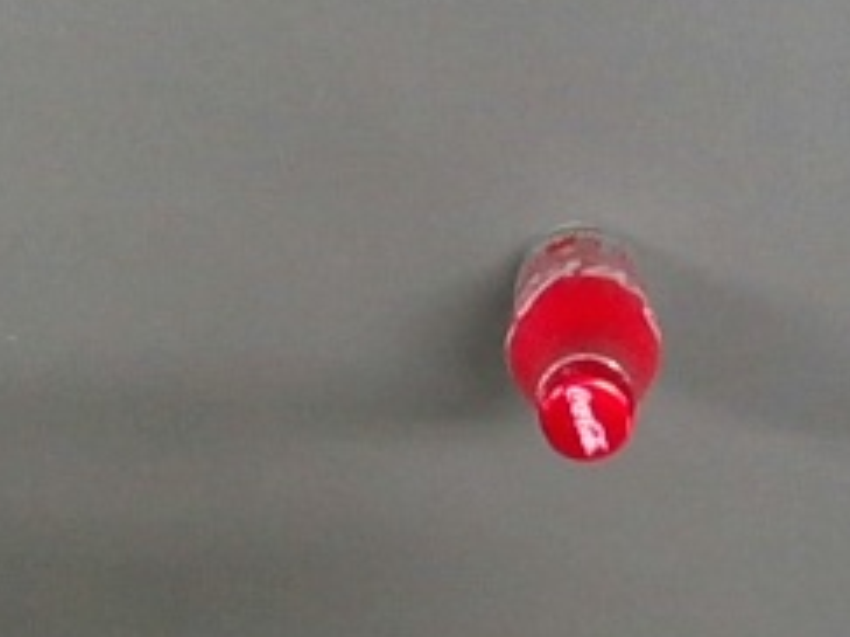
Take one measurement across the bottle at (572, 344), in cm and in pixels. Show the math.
Physical size ≈ 4.8 cm
Endpoints: (508, 344), (659, 344)
Size in pixels = 659 − 508 = 151 px
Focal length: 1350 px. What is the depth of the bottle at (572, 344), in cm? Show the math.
Depth = focal length × physical size ÷ size in pixels = 1350 × 4.8 ÷ 151 = 42.9 cm
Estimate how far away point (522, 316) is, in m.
0.444
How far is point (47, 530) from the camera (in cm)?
60.5
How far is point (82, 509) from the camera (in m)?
0.601
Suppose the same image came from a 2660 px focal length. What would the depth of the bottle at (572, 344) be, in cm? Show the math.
Depth = focal length × physical size ÷ size in pixels = 2660 × 4.8 ÷ 151 = 84.6 cm
